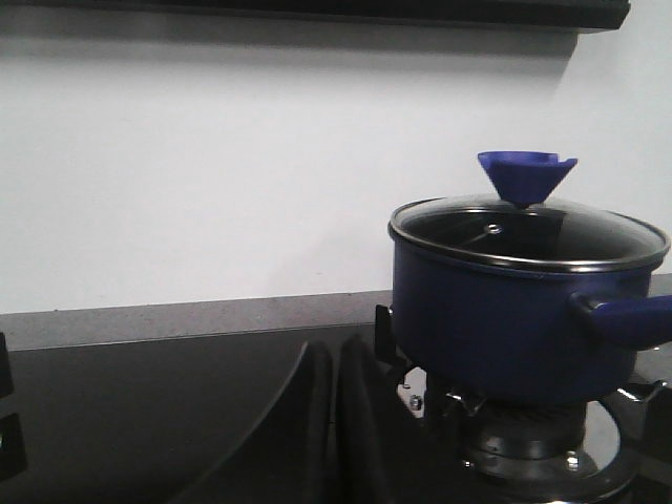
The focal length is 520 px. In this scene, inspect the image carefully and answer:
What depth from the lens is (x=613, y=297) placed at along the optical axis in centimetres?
27.1

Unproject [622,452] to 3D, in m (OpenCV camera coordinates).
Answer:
(0.186, 0.144, 0.340)

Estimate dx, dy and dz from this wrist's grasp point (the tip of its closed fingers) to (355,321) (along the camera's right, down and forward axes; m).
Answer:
(0.020, 0.063, 0.431)

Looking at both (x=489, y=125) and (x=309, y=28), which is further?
(x=489, y=125)

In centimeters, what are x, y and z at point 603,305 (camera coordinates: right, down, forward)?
(13.5, 3.7, 26.5)

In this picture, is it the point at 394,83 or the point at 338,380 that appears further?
the point at 394,83

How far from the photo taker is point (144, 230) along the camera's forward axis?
1.814 feet

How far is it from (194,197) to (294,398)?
494 millimetres

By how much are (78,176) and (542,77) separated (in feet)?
1.672

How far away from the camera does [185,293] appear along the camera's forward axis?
23.04 inches

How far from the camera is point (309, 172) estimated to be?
572mm

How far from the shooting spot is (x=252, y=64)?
0.528 meters

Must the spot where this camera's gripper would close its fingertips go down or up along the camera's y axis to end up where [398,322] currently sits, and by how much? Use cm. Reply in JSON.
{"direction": "down", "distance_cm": 3.0}

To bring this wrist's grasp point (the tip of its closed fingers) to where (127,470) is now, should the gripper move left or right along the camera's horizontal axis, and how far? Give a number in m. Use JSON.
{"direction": "left", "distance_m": 0.132}

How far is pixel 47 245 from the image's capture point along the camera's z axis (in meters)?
0.538

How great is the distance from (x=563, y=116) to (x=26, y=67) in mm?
564

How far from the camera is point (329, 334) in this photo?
0.514m

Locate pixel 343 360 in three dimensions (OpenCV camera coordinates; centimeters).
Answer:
(0.1, 2.5, 10.2)

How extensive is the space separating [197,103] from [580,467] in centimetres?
45.0

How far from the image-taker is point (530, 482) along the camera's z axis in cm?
31.4

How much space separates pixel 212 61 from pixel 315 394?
490 mm

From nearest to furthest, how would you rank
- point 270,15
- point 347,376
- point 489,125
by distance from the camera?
point 347,376 < point 270,15 < point 489,125

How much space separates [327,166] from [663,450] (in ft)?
1.275

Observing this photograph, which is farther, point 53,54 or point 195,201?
point 195,201

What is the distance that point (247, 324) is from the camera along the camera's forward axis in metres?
0.535

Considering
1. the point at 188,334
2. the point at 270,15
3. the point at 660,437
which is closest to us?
the point at 660,437

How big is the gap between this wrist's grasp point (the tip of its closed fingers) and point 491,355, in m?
0.203
